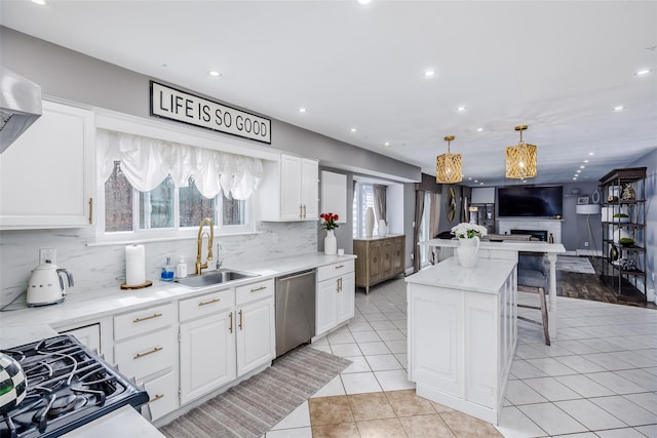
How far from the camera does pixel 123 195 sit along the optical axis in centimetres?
250

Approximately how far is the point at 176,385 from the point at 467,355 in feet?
6.80

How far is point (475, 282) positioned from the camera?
7.60 ft

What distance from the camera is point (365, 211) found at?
618 cm

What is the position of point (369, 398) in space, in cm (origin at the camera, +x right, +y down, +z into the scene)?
(32, 142, 242)

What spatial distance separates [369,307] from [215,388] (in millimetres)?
2780

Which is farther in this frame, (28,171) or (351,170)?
(351,170)

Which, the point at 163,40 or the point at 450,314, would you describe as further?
the point at 450,314

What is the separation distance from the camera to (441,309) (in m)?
2.32

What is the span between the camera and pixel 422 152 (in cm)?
528

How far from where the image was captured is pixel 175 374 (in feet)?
6.95

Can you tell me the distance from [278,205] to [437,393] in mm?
2314

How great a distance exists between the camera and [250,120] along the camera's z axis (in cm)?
311

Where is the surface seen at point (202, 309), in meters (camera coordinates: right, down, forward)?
(-0.94, 0.67, 2.28)

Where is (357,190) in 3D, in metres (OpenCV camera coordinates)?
(0.59, -0.58, 6.19)

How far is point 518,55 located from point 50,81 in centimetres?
300

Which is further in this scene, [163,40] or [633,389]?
[633,389]

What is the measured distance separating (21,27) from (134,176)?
105 cm

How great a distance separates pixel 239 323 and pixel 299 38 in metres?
2.17

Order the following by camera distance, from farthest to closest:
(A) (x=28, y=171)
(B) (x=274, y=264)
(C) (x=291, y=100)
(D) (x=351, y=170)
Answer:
(D) (x=351, y=170), (B) (x=274, y=264), (C) (x=291, y=100), (A) (x=28, y=171)

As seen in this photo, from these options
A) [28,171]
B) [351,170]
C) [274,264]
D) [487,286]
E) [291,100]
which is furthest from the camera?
[351,170]

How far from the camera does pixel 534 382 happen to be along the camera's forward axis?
2.63 meters

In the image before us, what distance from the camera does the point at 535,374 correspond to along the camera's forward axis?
9.01ft
